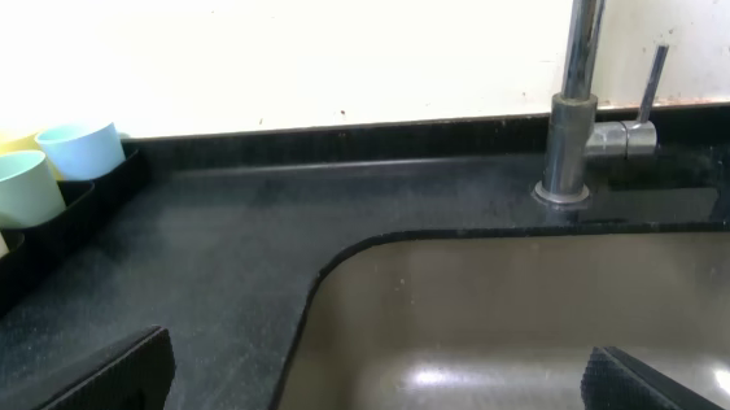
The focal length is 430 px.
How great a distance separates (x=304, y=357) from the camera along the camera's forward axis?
304 millimetres

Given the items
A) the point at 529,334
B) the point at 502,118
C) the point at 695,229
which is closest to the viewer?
the point at 695,229

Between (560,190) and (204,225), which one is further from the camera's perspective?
(204,225)

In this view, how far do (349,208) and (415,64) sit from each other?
0.170 m

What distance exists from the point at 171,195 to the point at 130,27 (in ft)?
0.605

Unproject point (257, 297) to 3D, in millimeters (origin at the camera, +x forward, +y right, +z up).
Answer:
(335, -84, -73)

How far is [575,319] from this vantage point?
412mm

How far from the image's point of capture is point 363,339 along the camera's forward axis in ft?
1.370

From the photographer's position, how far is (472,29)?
429mm

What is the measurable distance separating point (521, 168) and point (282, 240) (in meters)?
0.264

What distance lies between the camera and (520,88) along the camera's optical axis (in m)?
0.453

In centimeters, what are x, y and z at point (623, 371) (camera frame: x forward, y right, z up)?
(8.2, 5.2, -3.3)

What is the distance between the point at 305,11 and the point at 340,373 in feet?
1.174

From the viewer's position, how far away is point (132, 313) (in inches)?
13.26

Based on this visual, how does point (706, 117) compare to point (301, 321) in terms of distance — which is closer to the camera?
point (301, 321)

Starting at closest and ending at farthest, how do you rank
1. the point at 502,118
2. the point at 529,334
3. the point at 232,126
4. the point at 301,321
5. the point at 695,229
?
the point at 301,321
the point at 695,229
the point at 529,334
the point at 502,118
the point at 232,126

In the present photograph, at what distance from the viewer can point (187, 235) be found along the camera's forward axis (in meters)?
0.423

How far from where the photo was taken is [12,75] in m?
0.510

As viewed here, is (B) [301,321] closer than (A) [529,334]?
Yes

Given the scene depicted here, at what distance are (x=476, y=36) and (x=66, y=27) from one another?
0.441 m

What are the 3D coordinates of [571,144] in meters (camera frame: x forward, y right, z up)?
(0.367, 0.182, 0.053)

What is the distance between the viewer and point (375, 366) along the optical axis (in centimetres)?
43.9

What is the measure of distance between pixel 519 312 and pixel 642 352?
140mm
